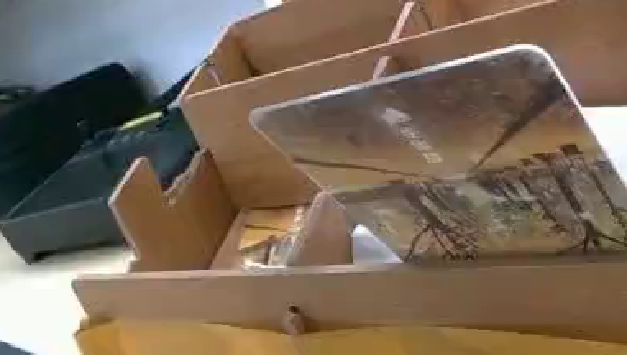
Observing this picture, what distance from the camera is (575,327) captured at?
0.426 ft

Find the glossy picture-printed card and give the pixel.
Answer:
(476, 156)

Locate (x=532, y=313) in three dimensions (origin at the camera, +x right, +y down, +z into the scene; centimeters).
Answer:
(4.2, 2.6, 13.4)

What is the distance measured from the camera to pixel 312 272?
0.166 m

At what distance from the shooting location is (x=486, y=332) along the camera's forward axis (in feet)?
0.465

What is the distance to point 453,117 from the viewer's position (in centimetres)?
10.4

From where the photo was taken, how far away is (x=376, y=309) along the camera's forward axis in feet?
0.521

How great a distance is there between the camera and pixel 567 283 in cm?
12.6

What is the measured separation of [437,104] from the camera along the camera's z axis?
0.338 ft

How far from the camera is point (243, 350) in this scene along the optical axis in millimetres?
194
